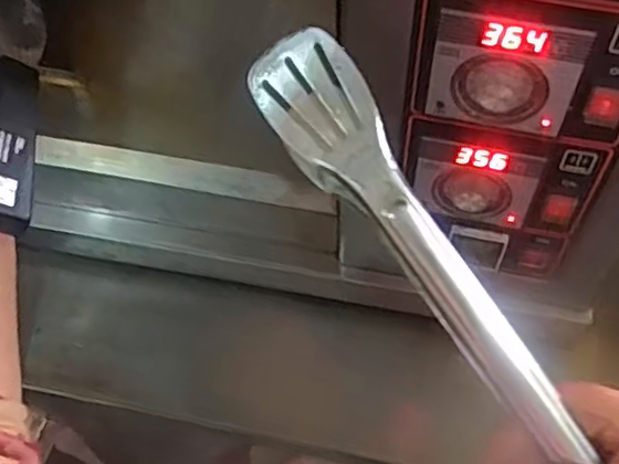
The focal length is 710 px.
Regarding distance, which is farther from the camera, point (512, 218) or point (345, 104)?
point (512, 218)

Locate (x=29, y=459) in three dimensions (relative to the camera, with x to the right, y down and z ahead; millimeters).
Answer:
(-112, 91, 290)

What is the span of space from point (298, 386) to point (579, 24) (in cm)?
54.3

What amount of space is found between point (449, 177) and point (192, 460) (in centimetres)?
83.3

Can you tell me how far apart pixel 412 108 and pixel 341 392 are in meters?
0.430

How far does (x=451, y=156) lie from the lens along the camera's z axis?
51.9 centimetres

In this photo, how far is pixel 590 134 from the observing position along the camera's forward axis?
1.543 ft

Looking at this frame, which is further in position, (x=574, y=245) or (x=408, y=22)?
(x=574, y=245)

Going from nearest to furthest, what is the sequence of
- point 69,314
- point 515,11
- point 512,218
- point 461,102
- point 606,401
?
point 606,401, point 515,11, point 461,102, point 512,218, point 69,314

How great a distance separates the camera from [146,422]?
115.0 centimetres

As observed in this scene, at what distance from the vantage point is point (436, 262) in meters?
0.311

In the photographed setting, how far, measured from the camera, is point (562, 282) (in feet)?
2.061

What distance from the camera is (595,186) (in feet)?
1.692

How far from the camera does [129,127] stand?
0.626 m

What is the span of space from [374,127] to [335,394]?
0.566 meters

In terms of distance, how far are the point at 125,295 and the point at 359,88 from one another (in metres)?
0.545

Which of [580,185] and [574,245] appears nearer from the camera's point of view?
[580,185]

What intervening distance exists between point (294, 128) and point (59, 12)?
0.287 meters

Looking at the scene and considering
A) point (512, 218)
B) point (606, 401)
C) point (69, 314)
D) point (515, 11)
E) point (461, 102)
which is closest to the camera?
point (606, 401)

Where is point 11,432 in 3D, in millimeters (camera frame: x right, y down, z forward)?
(-115, 78, 280)

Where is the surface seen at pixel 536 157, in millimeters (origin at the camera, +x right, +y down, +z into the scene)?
(161, -53, 501)

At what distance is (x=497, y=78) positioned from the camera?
1.468ft

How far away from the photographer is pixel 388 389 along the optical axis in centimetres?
82.1
